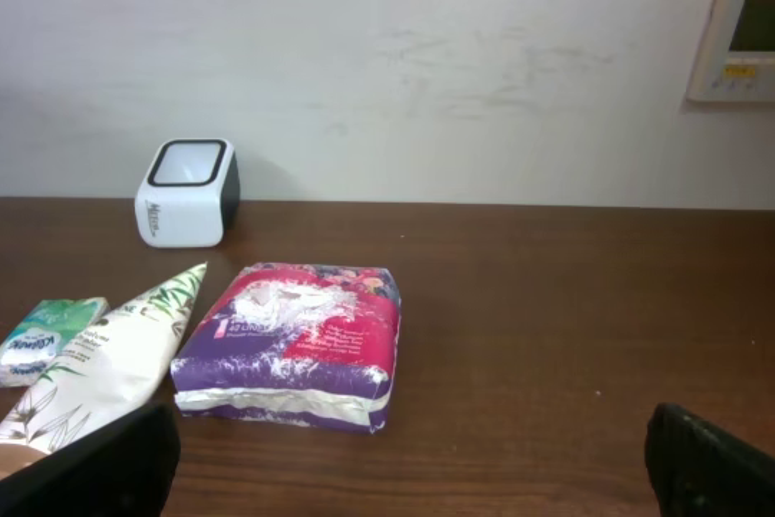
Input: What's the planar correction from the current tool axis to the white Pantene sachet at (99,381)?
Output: Left: 19.0 centimeters / down: 11.7 centimeters
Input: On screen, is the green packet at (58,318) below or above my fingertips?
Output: Above
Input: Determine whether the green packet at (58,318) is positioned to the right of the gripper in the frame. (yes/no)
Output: No
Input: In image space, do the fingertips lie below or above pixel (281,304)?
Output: Below
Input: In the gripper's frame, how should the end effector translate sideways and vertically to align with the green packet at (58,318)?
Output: Left: 26.5 centimeters / down: 11.6 centimeters
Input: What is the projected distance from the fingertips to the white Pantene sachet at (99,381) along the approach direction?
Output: 15.4 centimeters
